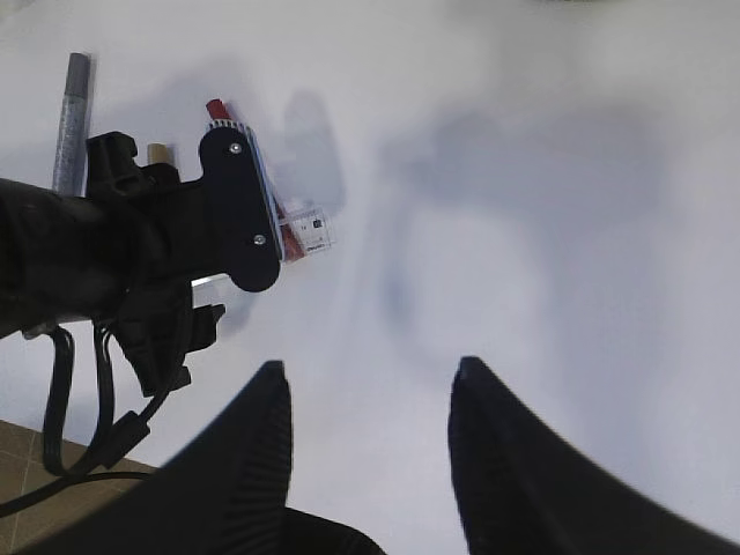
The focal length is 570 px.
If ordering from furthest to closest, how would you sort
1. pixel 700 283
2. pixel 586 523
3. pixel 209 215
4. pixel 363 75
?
pixel 363 75 → pixel 700 283 → pixel 209 215 → pixel 586 523

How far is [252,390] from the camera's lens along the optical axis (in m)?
0.101

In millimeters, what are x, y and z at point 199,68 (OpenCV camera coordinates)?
(-128, -138, 421)

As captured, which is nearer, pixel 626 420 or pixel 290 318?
pixel 626 420

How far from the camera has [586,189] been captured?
36.5 cm

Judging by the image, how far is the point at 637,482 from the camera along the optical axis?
350 millimetres

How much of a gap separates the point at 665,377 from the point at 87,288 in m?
0.323

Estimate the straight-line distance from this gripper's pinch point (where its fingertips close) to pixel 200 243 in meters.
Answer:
0.157

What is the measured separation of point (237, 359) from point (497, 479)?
0.341 meters

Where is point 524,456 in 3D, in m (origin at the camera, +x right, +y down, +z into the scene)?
(0.021, 0.028, 0.080)

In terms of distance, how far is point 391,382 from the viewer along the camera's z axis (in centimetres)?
38.1

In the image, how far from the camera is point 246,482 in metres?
0.081

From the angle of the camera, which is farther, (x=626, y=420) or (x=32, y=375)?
(x=32, y=375)

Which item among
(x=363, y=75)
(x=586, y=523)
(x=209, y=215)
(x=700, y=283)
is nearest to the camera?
(x=586, y=523)

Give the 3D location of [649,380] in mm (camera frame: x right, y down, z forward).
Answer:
(170, 77, 351)

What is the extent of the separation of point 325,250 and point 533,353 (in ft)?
0.507

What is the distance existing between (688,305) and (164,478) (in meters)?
0.352

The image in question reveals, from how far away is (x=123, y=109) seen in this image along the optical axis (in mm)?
432

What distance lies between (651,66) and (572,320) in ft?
0.552

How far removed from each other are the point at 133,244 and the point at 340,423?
201 mm

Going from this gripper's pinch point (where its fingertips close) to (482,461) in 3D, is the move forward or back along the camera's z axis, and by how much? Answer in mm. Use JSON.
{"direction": "back", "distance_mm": 28}

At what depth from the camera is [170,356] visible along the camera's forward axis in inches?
10.72

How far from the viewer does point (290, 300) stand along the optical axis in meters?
0.398

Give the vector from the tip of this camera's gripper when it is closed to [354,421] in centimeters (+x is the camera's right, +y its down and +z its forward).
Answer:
(-1.1, 8.7, 26.4)

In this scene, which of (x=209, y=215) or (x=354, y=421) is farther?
(x=354, y=421)

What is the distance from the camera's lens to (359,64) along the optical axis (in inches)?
15.67

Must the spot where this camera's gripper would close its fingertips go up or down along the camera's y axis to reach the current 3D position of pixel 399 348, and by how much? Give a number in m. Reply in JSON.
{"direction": "down", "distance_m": 0.037}
